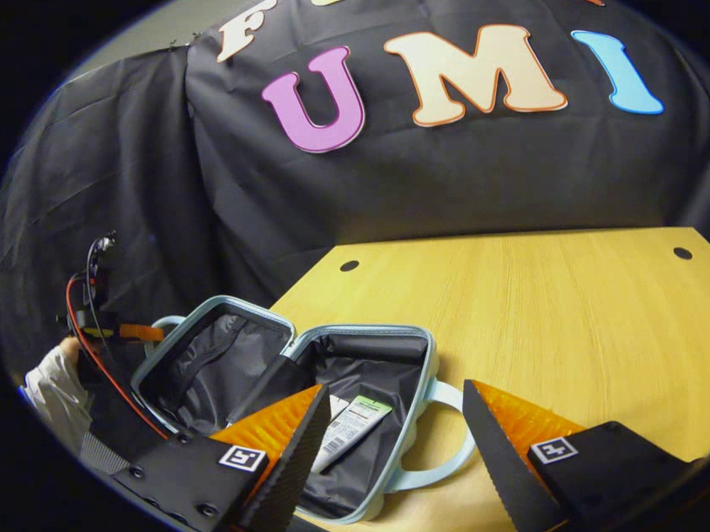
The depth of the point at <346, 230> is 74.2cm.
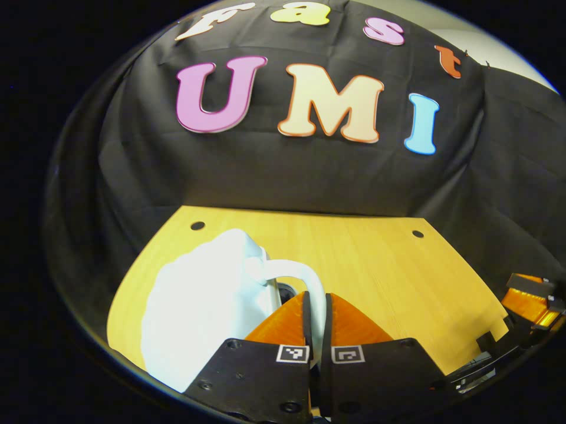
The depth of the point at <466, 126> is 46.7cm.
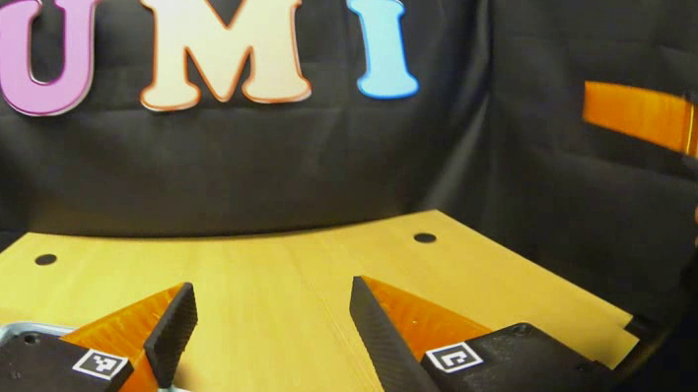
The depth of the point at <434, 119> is 79.6cm.
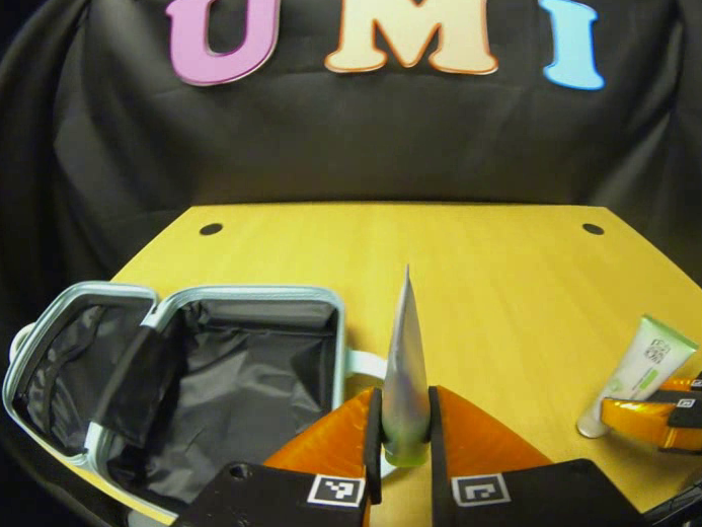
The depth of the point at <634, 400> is 16.2cm.
